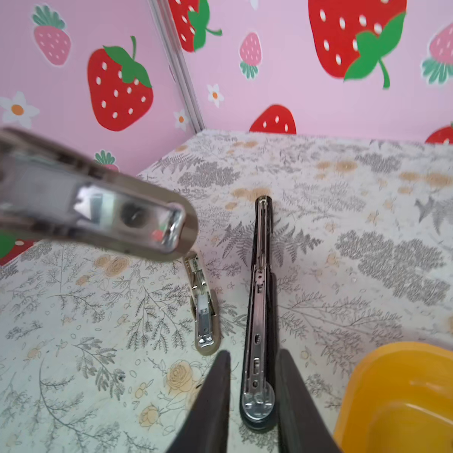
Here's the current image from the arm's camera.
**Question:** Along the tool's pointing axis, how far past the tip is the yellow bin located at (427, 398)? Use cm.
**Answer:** Looks like 5.2 cm.

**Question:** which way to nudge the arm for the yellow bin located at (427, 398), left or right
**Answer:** For the yellow bin located at (427, 398), it's right.

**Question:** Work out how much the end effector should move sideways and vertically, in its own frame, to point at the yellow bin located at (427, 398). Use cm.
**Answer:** It's 13.4 cm right and 11.3 cm down.

